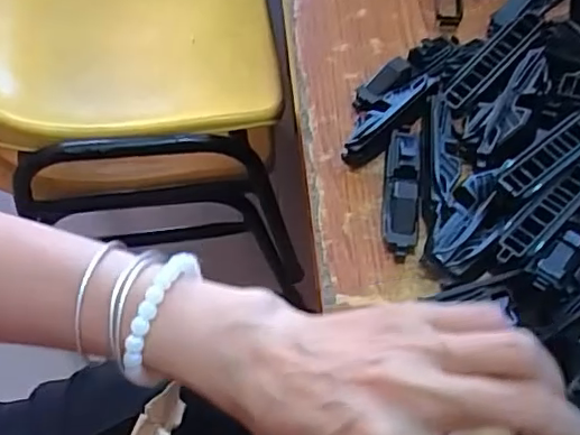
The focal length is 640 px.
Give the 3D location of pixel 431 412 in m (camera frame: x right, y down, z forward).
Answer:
(0.048, 0.066, 0.214)

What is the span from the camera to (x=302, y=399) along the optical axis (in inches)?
9.28

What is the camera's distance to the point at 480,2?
44.3 centimetres

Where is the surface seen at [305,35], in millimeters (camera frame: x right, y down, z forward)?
(10, -120, 433)

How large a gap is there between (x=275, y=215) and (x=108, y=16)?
289 mm

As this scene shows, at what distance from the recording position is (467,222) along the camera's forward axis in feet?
1.08

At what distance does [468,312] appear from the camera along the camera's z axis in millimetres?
234

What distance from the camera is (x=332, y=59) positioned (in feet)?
1.37

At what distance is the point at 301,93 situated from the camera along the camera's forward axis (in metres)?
0.40

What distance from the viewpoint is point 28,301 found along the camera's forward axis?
281 millimetres

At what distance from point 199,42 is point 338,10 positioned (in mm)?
316

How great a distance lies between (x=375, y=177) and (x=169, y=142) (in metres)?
0.32

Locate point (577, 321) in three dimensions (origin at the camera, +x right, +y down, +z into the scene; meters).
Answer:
(0.130, 0.047, 0.293)

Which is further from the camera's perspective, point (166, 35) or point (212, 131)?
point (166, 35)

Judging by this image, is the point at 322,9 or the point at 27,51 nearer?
the point at 322,9

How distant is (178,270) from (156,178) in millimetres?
451

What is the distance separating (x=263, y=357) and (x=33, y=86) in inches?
19.50

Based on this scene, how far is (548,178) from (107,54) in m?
0.52

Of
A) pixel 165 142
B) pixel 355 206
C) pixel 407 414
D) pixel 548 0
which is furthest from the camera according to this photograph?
pixel 165 142

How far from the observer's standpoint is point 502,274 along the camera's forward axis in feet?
1.03

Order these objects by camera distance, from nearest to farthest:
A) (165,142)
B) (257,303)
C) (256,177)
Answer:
(257,303), (165,142), (256,177)

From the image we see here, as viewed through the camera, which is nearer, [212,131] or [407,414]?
[407,414]

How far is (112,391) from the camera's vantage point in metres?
0.44
